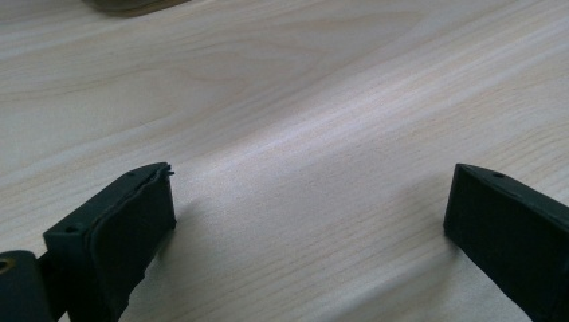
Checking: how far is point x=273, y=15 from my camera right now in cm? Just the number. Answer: 14.5
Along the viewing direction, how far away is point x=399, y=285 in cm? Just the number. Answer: 9.0
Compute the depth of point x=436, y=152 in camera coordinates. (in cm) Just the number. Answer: 11.1
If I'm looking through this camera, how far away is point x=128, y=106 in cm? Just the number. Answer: 12.1
